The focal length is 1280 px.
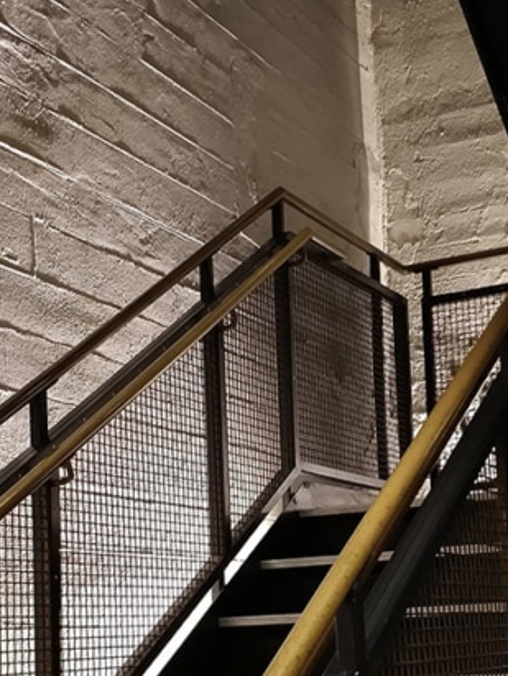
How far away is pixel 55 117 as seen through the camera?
3678 mm

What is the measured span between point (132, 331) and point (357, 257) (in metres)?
2.09

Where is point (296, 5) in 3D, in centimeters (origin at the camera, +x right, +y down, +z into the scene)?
(18, -137, 557)

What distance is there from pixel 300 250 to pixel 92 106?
32.8 inches

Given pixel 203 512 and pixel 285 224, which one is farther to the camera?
pixel 285 224

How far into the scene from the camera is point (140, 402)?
3273 millimetres

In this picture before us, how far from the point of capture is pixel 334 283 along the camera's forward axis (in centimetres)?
452

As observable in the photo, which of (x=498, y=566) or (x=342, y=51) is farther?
(x=342, y=51)

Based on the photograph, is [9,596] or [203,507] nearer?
[9,596]

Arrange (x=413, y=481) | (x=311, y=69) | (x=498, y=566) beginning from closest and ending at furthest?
1. (x=413, y=481)
2. (x=498, y=566)
3. (x=311, y=69)

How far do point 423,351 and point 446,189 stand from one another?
1006 millimetres

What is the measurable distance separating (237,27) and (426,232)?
1534 mm

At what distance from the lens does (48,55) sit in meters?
3.70

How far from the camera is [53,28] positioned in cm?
375

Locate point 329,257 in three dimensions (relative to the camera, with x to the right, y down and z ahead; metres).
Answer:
(0.26, -0.27, 4.50)

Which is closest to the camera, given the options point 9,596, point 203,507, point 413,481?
point 413,481

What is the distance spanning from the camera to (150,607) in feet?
10.7

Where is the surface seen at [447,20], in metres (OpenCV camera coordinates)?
(0.91, -1.47, 6.24)

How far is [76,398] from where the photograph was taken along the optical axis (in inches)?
140

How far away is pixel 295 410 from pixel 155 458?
0.88 meters

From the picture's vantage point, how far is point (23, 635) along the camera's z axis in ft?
9.50

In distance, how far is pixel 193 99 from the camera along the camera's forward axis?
4.49m

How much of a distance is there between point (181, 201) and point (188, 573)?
4.53 ft
